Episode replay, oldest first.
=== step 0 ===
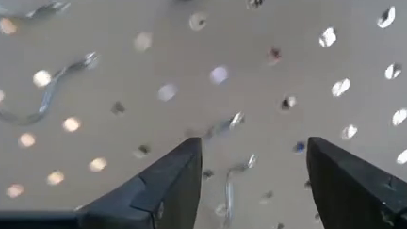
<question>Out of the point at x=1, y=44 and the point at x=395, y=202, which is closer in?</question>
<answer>the point at x=395, y=202</answer>
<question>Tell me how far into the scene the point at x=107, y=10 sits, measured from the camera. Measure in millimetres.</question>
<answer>124 mm</answer>
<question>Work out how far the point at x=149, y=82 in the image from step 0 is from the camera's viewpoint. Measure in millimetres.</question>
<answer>139 mm</answer>
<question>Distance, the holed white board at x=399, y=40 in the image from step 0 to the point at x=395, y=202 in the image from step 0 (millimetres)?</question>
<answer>101 mm</answer>
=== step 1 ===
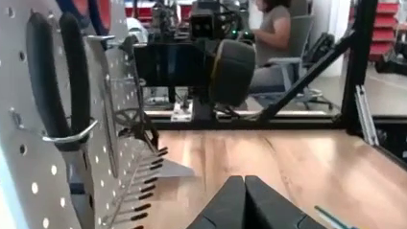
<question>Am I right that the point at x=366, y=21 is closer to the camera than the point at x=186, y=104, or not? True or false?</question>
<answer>true</answer>
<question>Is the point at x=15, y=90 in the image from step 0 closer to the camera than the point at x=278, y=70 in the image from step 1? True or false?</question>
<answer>true</answer>
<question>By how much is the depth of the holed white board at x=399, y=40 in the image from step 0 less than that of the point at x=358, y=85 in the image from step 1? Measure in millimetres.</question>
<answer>609 mm</answer>
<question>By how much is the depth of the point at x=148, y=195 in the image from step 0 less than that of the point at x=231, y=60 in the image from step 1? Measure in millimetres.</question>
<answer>331 mm</answer>
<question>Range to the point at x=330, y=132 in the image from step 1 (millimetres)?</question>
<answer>754 mm</answer>
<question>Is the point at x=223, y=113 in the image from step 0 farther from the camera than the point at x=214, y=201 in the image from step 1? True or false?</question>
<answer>true</answer>
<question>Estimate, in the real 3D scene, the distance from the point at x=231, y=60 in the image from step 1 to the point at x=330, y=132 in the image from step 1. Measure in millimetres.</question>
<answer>467 mm</answer>
